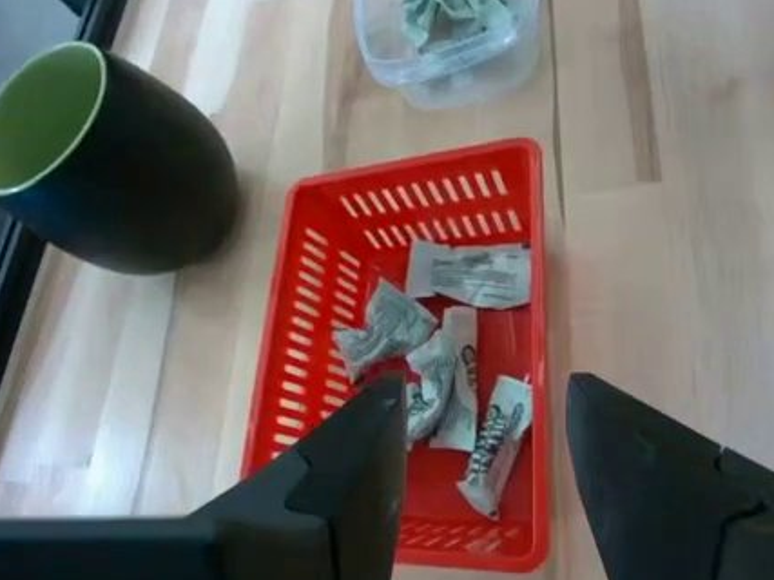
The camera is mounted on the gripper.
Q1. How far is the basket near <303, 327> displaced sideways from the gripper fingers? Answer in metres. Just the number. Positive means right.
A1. -0.066

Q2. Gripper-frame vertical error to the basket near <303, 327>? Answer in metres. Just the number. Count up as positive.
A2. -0.042

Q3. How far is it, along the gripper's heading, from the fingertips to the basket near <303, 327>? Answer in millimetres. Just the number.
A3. 133

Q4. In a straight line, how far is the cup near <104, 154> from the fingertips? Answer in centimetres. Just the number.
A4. 23.3

